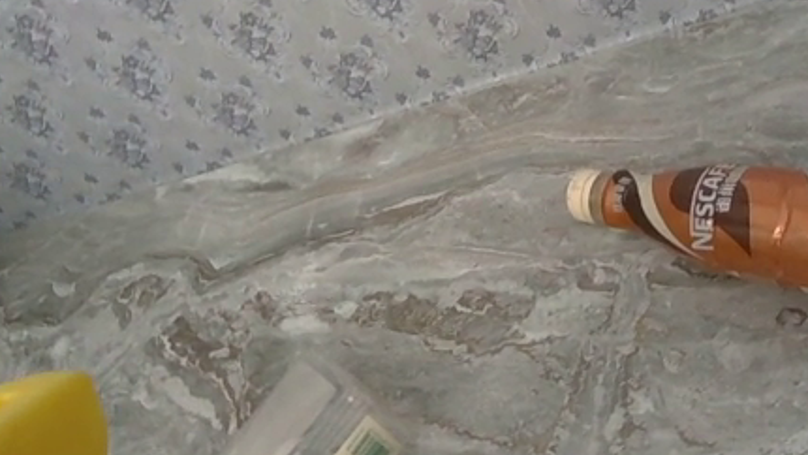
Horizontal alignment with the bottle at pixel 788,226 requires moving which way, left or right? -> Right, I think.
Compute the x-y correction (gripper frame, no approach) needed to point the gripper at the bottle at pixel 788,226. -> The gripper should go 6.0 in right and 4.5 in down.
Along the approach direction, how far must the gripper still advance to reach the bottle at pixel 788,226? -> That'd be 8.4 in.
